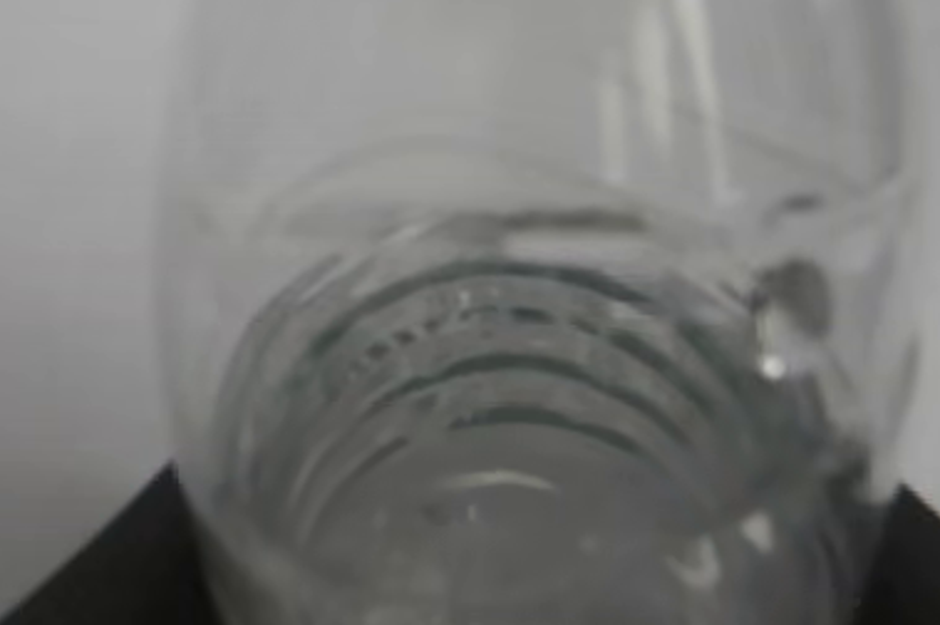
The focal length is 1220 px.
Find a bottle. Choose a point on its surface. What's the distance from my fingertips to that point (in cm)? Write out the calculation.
Where the fingertips would meet: pixel (524, 525), depth ≈ 12.0 cm
Bottle: pixel (536, 217), depth ≈ 25.4 cm
Ahead = object depth − fingertip depth = 25.4 − 12.0 = 13.4 cm
Right of the fingertips ≈ 0.6 cm
Down from the fingertips ≈ -2.5 cm
Total distance = √(ahead² + right² + down²) = √(13.4² + 0.6² + (-2.5)²) = 13.6 cm
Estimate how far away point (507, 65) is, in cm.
29.6
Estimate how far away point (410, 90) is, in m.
0.288
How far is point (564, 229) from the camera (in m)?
0.251
